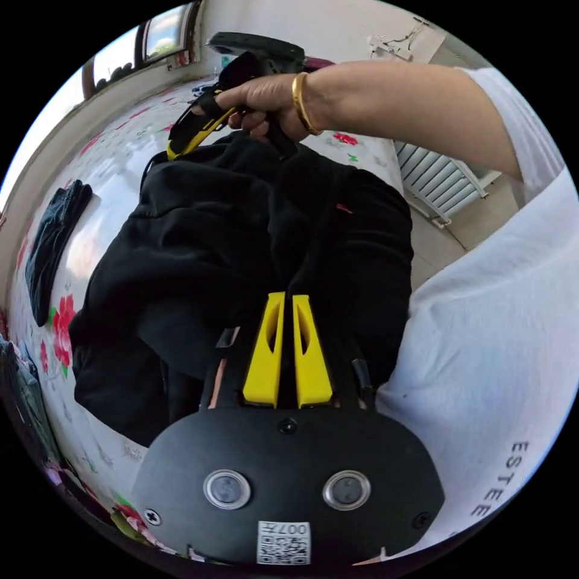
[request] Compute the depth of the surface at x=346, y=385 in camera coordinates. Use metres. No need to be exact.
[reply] 0.06 metres
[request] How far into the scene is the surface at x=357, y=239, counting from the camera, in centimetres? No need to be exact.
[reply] 22 centimetres
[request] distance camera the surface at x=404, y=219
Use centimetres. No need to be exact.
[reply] 28 centimetres
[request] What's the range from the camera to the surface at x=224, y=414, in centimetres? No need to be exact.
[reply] 5 centimetres
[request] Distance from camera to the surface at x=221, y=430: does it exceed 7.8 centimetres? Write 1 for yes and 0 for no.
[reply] 0
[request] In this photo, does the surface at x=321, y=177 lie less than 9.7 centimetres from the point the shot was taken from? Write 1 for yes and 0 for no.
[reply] 0
